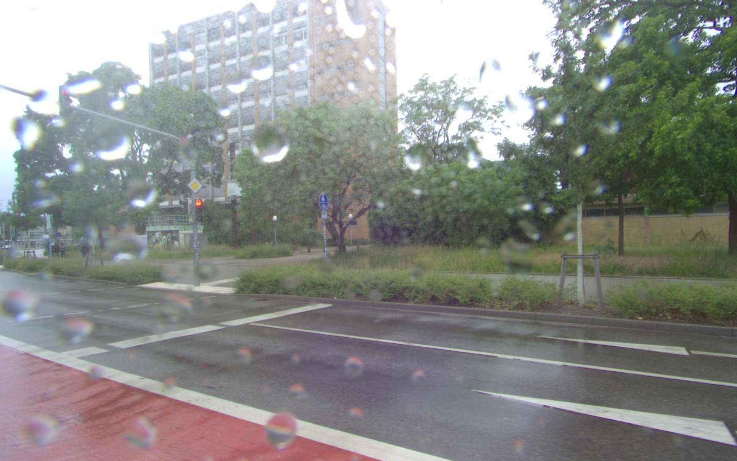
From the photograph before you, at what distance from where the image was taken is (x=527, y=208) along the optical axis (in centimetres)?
2613

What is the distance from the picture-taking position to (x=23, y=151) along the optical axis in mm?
43771

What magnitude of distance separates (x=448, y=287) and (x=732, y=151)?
1116cm

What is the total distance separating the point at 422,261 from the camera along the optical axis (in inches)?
679

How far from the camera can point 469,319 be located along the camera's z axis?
29.4 ft

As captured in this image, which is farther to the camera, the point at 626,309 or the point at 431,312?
the point at 431,312

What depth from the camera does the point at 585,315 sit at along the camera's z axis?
26.6 feet

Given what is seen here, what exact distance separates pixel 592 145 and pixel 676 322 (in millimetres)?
3532

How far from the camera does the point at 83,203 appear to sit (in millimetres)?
19808

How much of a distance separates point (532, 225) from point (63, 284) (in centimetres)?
2462

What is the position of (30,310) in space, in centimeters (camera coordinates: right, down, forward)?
(-826, 187, 1008)

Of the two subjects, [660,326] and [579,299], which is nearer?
[660,326]

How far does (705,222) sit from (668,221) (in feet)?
5.57

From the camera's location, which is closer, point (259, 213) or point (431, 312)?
point (431, 312)

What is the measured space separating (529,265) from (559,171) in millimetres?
7306

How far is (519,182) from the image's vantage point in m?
22.7

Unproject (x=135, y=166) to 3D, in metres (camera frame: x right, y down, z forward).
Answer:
(-24.04, -6.37, 43.22)

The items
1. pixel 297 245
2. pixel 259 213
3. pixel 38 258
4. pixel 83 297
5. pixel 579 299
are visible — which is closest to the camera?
pixel 579 299

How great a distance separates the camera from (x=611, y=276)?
43.4 ft

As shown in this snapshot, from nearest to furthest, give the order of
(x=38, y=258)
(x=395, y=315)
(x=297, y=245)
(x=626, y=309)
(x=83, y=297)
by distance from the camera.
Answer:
(x=626, y=309) → (x=395, y=315) → (x=83, y=297) → (x=38, y=258) → (x=297, y=245)

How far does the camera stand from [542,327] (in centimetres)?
759

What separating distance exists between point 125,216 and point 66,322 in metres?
37.6

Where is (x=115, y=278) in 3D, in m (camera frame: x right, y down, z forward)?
(-11.51, 2.09, 18.82)
